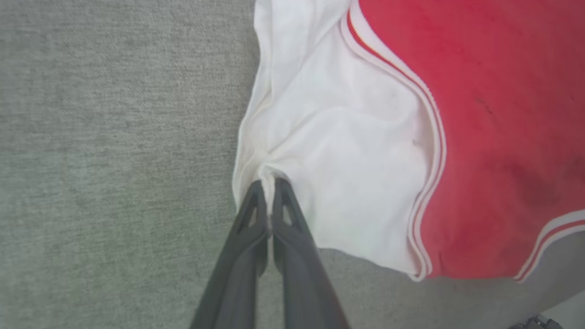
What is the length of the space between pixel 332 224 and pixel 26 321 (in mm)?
126

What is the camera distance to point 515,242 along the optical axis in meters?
0.172

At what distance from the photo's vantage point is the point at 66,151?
0.105 m

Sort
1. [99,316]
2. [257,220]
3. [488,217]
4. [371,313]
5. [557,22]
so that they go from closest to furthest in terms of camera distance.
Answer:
[257,220] < [99,316] < [371,313] < [488,217] < [557,22]

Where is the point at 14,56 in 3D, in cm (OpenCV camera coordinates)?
(-10.7, -4.2, 10.3)

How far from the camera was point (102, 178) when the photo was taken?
10.8 cm

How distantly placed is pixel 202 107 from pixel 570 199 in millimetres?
246

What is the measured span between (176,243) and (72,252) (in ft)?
0.124

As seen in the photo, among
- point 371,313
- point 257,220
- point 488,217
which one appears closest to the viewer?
point 257,220

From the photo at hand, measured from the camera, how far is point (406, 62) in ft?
0.509

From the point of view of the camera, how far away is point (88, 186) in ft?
0.350

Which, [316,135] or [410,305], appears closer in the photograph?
[316,135]

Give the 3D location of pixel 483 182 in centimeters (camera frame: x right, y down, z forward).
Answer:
(11.3, 1.1, 17.0)

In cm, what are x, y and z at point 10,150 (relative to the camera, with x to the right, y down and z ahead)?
(-10.5, -0.5, 10.0)

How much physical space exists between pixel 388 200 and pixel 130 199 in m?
0.117

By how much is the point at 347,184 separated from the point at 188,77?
0.283ft

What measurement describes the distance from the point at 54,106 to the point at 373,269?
0.519ft

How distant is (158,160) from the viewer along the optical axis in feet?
0.377

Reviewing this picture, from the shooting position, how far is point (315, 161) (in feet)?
0.431

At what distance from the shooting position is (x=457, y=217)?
16.2 centimetres

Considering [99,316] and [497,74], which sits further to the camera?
[497,74]

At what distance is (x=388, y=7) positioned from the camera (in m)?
0.155
